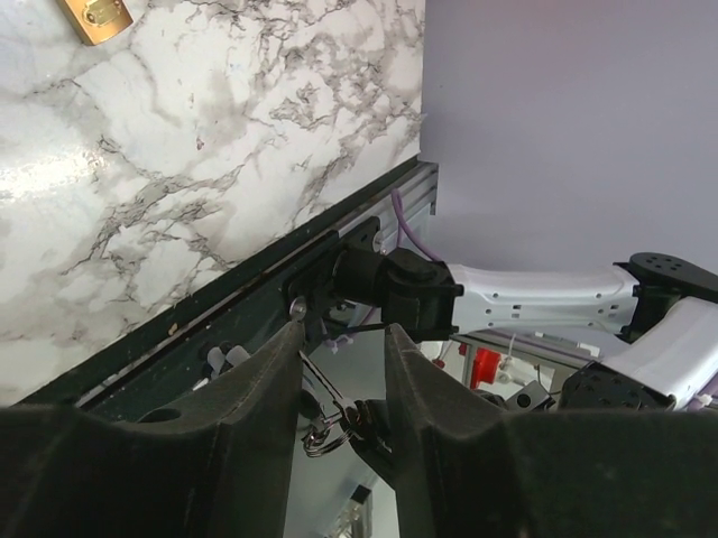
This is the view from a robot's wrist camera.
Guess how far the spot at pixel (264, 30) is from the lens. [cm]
Approx. 34.3 cm.
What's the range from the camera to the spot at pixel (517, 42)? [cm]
Approx. 59.1 cm.
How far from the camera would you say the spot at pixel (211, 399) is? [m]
Approx. 0.081 m.
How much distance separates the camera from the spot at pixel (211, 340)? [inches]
Approx. 14.8 in.
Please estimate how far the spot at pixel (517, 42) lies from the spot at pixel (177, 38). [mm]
Approx. 482 mm.
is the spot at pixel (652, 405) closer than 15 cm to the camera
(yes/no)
No.
